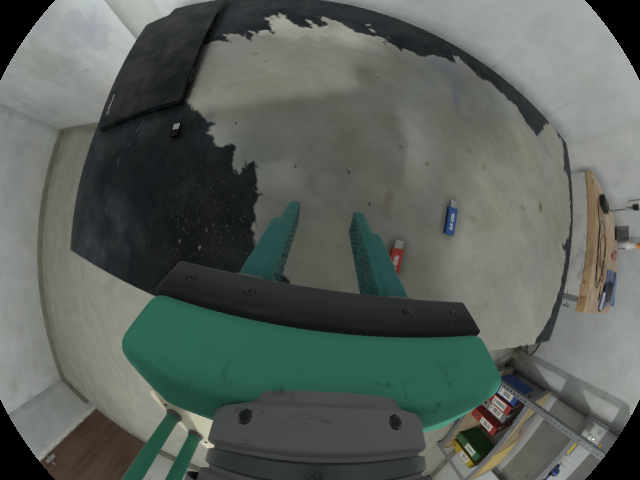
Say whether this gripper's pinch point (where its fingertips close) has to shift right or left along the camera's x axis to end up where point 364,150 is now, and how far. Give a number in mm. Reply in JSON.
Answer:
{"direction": "right", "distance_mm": 55}

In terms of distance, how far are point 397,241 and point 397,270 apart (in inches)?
1.51

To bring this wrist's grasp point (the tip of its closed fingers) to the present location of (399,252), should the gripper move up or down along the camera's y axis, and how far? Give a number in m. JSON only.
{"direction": "down", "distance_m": 0.037}

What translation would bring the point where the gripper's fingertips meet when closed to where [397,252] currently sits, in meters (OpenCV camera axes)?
(0.097, 0.037, 0.063)

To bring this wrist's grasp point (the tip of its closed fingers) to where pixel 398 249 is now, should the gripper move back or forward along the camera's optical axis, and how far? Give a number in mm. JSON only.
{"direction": "forward", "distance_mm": 64}

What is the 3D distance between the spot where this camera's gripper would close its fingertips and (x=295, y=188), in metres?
0.08

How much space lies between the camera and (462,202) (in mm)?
285

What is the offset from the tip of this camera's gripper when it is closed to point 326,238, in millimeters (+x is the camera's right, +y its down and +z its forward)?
(3, 19, 64)

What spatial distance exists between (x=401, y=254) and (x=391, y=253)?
0.048 ft

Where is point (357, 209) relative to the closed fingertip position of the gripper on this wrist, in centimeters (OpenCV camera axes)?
(4.3, -1.8, 6.6)

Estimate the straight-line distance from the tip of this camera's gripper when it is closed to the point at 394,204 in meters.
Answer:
0.12

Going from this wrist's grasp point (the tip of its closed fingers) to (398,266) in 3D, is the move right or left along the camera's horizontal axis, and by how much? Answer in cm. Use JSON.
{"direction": "right", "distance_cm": 9.9}

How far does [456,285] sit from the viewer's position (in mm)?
288

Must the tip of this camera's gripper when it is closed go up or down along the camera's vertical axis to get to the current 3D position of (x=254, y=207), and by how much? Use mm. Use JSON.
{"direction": "up", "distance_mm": 20}

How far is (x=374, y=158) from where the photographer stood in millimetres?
273

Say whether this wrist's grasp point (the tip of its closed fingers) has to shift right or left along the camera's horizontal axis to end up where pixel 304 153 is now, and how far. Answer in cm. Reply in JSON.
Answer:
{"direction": "left", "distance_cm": 2.6}

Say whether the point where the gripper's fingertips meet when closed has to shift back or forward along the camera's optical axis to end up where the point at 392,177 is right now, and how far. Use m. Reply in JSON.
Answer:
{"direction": "forward", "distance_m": 0.069}

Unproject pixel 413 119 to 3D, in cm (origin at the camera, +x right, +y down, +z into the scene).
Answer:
(14.5, -18.7, 27.7)

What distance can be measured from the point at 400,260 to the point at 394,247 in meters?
0.02

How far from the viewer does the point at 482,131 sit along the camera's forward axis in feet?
0.94
